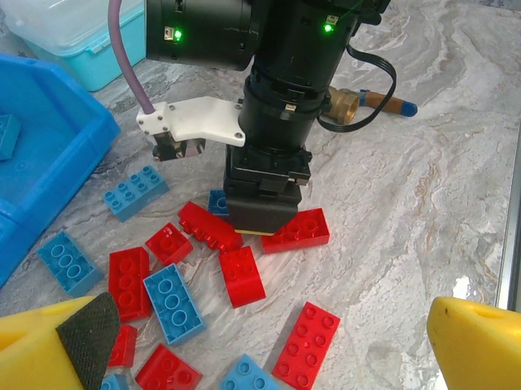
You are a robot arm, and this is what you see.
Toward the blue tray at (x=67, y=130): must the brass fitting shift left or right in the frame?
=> left
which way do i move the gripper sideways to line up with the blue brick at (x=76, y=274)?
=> left
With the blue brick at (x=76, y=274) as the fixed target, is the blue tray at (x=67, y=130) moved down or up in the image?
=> down
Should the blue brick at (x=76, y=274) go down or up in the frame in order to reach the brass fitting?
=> up
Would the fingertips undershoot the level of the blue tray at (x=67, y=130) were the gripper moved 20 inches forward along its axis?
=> No.
